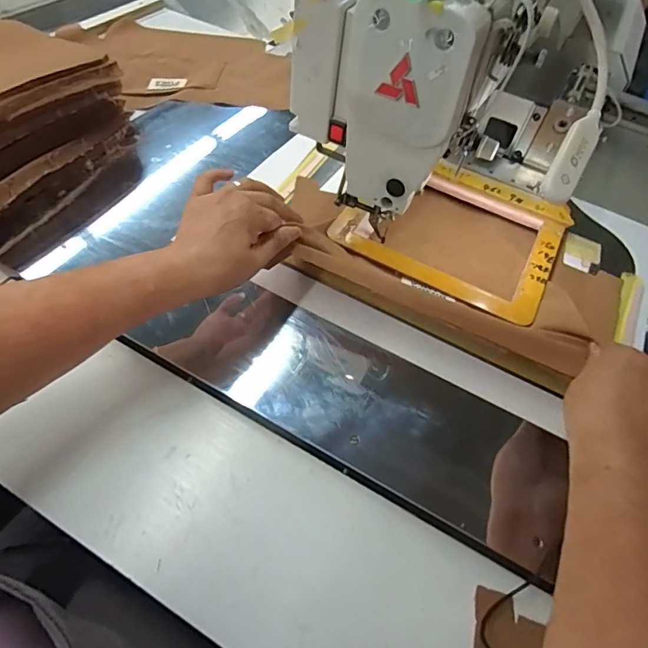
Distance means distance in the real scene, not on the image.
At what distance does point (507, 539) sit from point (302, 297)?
0.984 feet

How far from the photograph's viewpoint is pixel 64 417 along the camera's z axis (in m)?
0.403

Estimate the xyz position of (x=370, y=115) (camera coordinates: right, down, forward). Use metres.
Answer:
(0.039, -0.177, 0.387)

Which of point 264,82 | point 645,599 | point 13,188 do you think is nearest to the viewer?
point 645,599

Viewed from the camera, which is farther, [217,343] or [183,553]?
[217,343]

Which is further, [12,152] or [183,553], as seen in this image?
[12,152]

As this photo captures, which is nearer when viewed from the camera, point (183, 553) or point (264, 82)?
point (183, 553)

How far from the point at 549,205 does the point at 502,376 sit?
0.240m

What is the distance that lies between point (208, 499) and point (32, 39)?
597 mm

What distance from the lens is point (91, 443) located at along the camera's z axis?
39.0cm

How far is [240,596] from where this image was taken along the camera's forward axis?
0.333 meters

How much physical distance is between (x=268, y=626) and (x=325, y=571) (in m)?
0.054

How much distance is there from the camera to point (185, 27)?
0.895 metres

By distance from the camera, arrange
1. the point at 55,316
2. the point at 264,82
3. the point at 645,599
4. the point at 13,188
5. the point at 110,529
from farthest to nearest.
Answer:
1. the point at 264,82
2. the point at 13,188
3. the point at 110,529
4. the point at 55,316
5. the point at 645,599

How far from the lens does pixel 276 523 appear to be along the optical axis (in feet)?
1.192

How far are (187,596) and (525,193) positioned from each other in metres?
0.553

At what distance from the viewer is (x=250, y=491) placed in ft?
1.237

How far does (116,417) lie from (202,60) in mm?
689

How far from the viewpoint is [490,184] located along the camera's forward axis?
572mm

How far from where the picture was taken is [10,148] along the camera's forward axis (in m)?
0.491

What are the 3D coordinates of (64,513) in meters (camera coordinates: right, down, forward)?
(-0.201, 0.147, 0.353)

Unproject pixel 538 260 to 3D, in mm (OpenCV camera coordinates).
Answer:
(242, -71, 512)

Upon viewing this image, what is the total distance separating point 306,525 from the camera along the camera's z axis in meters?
0.364
